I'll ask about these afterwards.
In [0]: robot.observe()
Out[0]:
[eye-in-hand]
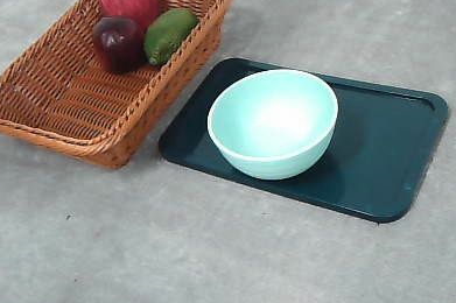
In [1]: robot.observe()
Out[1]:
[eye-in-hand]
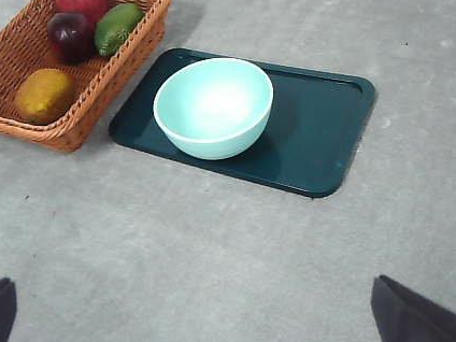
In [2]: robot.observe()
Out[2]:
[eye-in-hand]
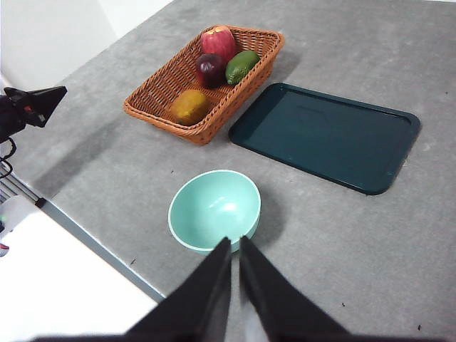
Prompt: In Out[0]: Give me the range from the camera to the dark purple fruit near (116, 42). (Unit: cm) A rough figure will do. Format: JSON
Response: {"result_cm": 59}

